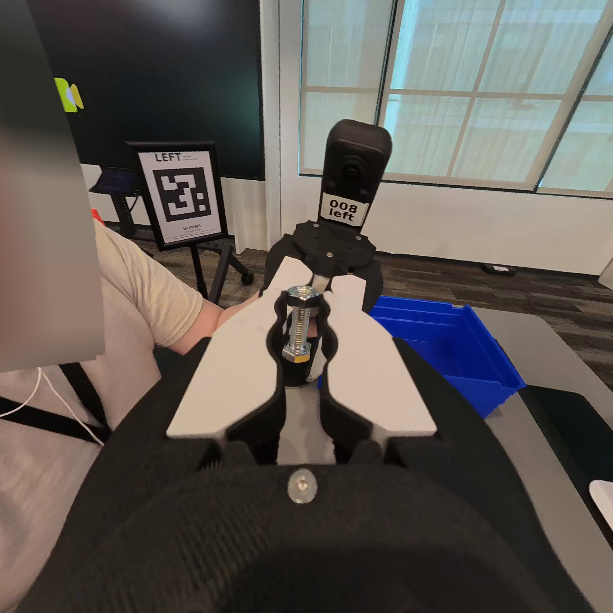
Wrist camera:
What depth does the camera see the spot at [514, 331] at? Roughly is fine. 0.64 metres
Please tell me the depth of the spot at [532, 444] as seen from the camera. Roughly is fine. 0.40 metres
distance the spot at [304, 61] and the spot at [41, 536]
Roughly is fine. 3.11 metres
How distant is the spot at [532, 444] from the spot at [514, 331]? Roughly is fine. 0.33 metres
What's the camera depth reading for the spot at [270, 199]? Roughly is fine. 2.49 metres
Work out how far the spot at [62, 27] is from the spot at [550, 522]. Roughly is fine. 2.24 metres
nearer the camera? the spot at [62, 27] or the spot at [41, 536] The spot at [41, 536]
